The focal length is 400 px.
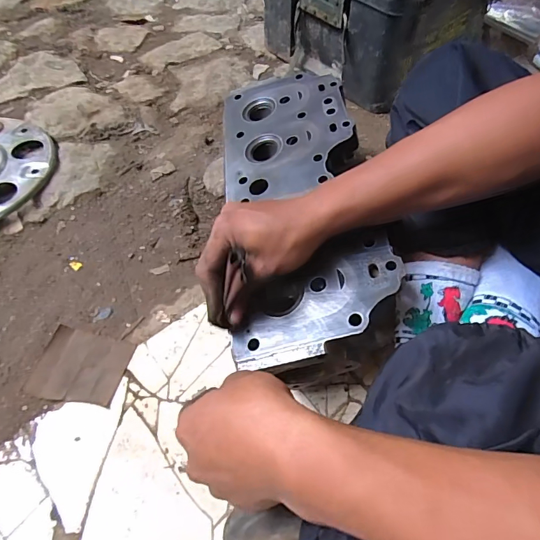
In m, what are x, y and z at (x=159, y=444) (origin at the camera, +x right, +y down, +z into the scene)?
(-0.110, 0.175, 0.448)

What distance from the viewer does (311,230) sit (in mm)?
350

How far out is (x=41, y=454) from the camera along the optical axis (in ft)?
1.48

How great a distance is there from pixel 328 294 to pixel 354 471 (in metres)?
0.18

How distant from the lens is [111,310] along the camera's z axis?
53.2 cm

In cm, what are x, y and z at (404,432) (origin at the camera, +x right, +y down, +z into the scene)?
(9.7, 11.3, 29.4)

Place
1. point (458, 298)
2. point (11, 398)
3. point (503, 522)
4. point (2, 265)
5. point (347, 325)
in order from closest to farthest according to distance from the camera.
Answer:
point (503, 522) → point (347, 325) → point (458, 298) → point (11, 398) → point (2, 265)

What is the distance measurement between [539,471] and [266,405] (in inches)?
5.76

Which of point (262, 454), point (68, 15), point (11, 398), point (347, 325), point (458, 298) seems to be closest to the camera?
point (262, 454)

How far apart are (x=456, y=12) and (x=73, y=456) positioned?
907mm

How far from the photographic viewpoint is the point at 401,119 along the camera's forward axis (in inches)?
17.86

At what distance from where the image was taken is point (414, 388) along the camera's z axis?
325 mm

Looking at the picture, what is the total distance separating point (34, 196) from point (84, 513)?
431 millimetres

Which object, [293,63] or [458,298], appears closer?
[458,298]

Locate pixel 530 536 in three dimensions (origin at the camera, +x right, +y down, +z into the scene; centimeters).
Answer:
(11.7, 11.8, 18.6)

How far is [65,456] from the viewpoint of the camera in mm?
447

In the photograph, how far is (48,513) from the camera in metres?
0.42

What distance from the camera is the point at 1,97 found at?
2.527 ft

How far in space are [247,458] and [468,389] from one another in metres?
0.18

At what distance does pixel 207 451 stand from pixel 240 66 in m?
0.81

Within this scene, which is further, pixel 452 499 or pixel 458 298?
pixel 458 298

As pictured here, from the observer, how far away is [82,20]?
3.189ft

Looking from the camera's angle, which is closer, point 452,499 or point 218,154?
point 452,499
